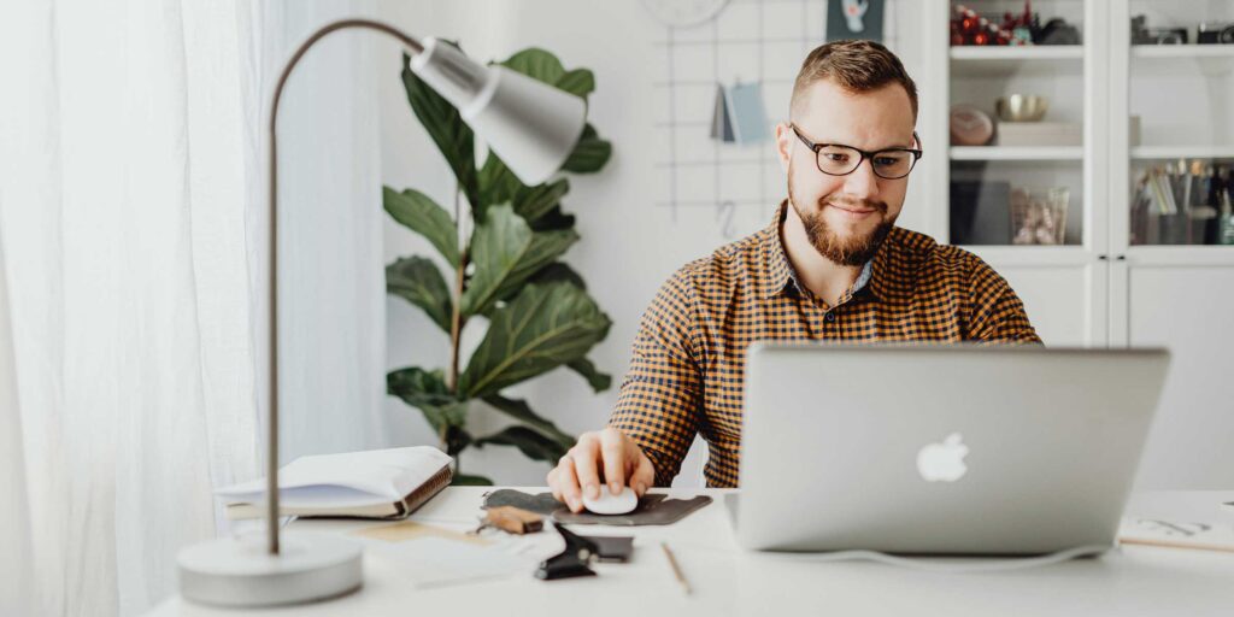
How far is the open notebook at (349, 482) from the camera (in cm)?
120.7
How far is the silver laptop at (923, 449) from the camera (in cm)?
95.3
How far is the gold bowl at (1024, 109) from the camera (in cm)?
302.0
